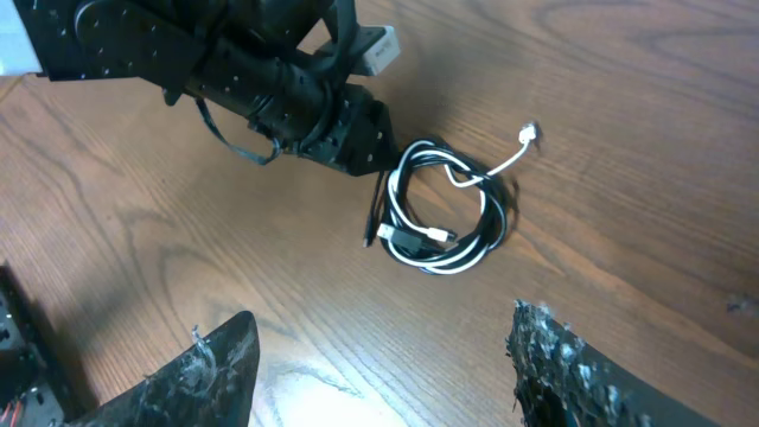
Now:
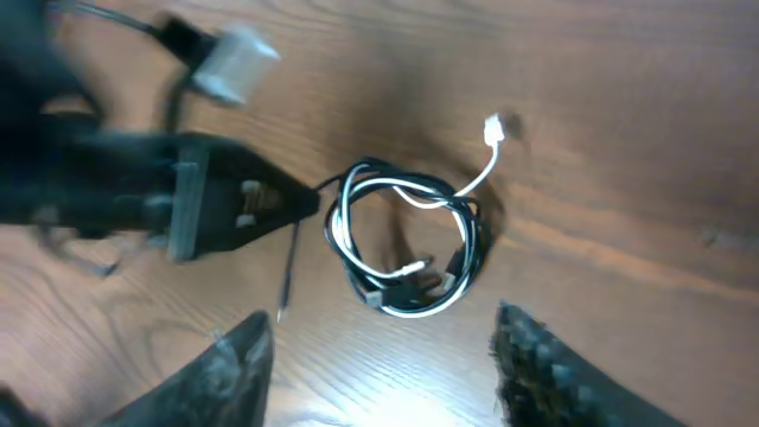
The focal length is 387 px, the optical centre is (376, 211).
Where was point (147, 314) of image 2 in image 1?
[168, 237]
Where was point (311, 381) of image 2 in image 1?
[317, 339]
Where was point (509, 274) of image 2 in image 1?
[534, 288]
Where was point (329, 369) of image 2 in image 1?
[337, 332]
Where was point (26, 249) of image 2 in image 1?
[59, 145]
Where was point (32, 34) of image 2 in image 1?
moved
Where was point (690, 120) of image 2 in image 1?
[743, 193]
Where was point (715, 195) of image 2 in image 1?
[750, 266]
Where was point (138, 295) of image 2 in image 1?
[162, 217]
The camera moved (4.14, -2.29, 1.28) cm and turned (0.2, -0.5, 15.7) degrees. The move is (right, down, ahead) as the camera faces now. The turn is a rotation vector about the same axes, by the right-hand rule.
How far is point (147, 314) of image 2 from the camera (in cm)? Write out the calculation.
In image 1: (168, 237)
Lens distortion: small
Without the rotation = (168, 237) rotated by (-0.2, 0.5, -15.7) degrees = (187, 293)
Parallax in x = 187 - 147 = 40 px
Pixels from centre = 187 - 376 = -189 px
Depth = (focal length * move right - pixels from centre * move ahead) / parallax = (387 * 4.14 - (-189) * 1.28) / 40 = (1602.18 - (-241.92)) / 40 = 1844.1 / 40 = 46.1 cm
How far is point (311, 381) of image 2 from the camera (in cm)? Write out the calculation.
In image 1: (317, 339)
Lens distortion: small
Without the rotation = (317, 339) rotated by (-0.2, 0.5, -15.7) degrees = (357, 351)
Parallax in x = 357 - 311 = 46 px
Pixels from centre = 357 - 376 = -19 px
Depth = (focal length * move right - pixels from centre * move ahead) / parallax = (387 * 4.14 - (-19) * 1.28) / 46 = (1602.18 - (-24.32)) / 46 = 1626.5 / 46 = 35.4 cm
